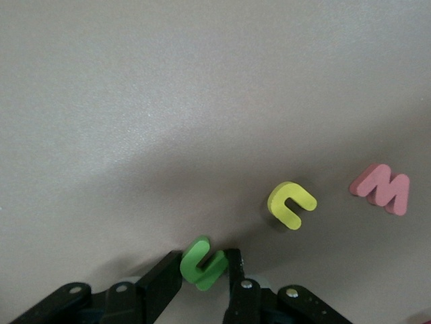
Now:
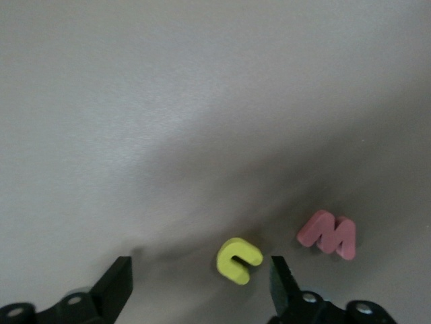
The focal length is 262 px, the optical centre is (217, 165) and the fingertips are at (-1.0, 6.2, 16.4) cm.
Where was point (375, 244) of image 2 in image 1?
[424, 203]
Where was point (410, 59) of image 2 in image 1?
out of view
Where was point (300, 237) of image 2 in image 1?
[355, 187]
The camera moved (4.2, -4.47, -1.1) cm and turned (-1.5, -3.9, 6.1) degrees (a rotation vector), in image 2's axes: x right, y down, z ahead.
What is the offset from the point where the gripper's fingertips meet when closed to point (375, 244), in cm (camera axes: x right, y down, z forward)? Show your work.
Same point in image 1: (424, 203)
Lens distortion: small
Without the rotation = (424, 203) rotated by (1.5, 3.9, -6.1) degrees = (457, 174)
Parallax in x = 457 - 375 = 82 px
Pixels from centre = 457 - 217 = 240 px
Depth = (focal length × move right - pixels from centre × move ahead) / parallax = (262 × 4.2 - 240 × (-1.1)) / 82 = (1100.4 - (-264)) / 82 = 1364.4 / 82 = 16.6 cm
Right of the camera = (x - centre x) × depth / focal length = (375 - 217) × 16.6 / 262 = 10.0 cm
Down from the camera = (y - centre y) × depth / focal length = (244 - 165) × 16.6 / 262 = 5.0 cm
From the fingertips = (right, down, depth) - fingertips = (10.0, 5.0, 16.6) - (-1.0, 6.2, 16.4) = (11.0, -1.2, 0.2) cm
Between the fingers? no
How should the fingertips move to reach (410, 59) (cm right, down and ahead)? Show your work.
Same point in image 1: out of view, so can't triangulate
Estimated depth ≈ 15.8 cm
Right of the camera ≈ 11.8 cm
Down from the camera ≈ -6.4 cm
From the fingertips = (right, down, depth) - fingertips = (11.8, -6.4, 15.8) - (-1.0, 6.2, 16.4) = (12.8, -12.6, -0.6) cm
Between the fingers? no
